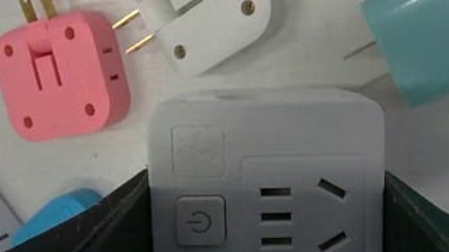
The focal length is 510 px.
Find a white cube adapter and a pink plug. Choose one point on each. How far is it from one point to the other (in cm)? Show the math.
White cube adapter: at (267, 177), depth ≈ 12.3 cm
Pink plug: at (61, 71), depth ≈ 23.5 cm
Offset across the image ≈ 10.4 cm
Depth offset = 23.5 - 12.3 = 11.2 cm
Distance = √(offset across the image² + depth offset²) = √(10.4² + 11.2²) = 15.3 cm
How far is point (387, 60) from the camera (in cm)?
16.9
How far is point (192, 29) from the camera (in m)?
0.207
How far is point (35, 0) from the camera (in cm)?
25.2
